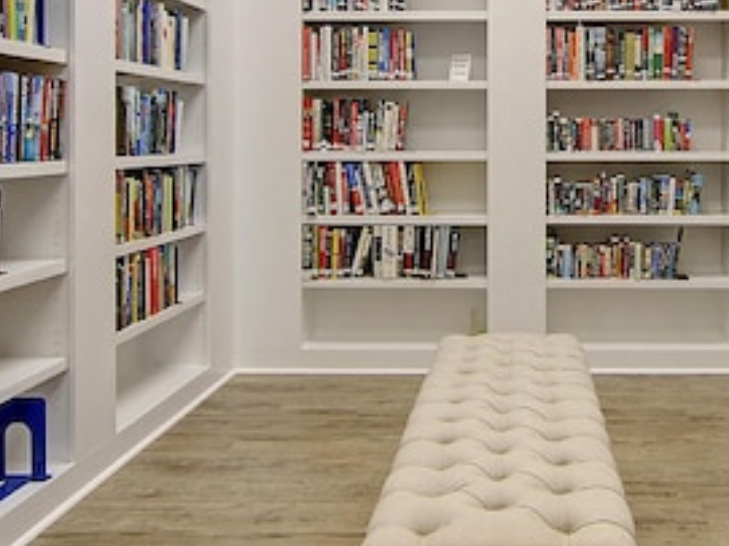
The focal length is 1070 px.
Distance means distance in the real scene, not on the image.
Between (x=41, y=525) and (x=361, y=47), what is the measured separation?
2.62 metres

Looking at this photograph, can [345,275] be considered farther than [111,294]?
Yes

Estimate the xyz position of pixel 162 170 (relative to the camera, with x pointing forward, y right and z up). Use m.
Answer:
(4.47, -0.81, 0.42)

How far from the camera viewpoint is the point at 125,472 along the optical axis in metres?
3.76

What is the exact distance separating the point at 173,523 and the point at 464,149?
8.38ft

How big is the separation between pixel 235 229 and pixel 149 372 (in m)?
0.78

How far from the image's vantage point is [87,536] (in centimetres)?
317

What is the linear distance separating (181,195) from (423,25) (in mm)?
1490

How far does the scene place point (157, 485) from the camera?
3.60 m

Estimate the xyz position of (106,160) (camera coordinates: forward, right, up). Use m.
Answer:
(3.68, -0.85, 0.38)

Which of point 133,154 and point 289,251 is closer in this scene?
point 133,154

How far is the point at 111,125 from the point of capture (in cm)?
371

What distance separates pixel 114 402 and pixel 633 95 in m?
2.82

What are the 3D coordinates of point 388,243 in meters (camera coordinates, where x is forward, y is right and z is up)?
(5.02, 0.12, 0.14)

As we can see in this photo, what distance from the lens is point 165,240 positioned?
14.2ft

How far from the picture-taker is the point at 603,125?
16.1 feet

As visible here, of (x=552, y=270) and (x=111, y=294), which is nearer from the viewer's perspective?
(x=111, y=294)

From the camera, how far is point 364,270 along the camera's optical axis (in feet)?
16.7

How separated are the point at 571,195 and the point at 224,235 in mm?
1619

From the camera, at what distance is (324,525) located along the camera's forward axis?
3.15 m

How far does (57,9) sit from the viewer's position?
3382 millimetres
